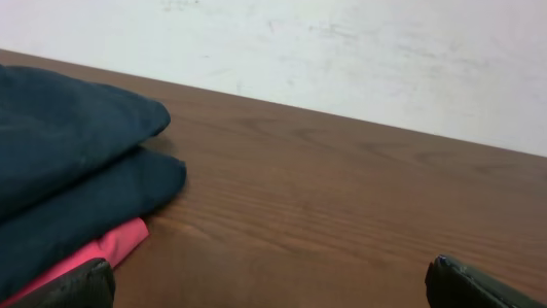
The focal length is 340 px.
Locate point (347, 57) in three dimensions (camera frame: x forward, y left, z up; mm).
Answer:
(570, -125, 165)

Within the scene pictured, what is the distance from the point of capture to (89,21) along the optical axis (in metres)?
0.558

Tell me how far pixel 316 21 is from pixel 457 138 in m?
0.353

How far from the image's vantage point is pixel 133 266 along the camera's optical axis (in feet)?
0.905

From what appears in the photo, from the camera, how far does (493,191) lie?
50.5cm

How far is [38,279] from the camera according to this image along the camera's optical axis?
211 millimetres

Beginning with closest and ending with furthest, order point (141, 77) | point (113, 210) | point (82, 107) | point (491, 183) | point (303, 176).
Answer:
point (113, 210) < point (82, 107) < point (303, 176) < point (491, 183) < point (141, 77)

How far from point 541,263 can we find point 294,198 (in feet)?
0.964

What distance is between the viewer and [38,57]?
1.935ft

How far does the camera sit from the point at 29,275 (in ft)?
0.657

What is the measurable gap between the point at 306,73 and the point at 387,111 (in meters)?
0.167

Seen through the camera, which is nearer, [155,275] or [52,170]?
[52,170]

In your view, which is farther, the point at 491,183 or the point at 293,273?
the point at 491,183

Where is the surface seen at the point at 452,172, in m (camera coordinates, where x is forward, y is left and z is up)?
(0.528, -0.284, -0.029)

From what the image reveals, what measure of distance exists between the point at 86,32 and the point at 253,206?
0.445 metres

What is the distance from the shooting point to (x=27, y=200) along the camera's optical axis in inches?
8.29

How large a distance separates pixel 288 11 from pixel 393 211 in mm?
348

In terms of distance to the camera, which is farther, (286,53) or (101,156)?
(286,53)

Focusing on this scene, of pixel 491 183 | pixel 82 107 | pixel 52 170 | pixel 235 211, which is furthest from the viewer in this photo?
pixel 491 183

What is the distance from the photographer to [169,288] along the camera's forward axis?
0.870 feet

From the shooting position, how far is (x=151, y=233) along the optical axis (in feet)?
1.014

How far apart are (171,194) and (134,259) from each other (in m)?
0.069

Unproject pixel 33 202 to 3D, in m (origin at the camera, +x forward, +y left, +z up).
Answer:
(0.218, 0.159, -0.032)
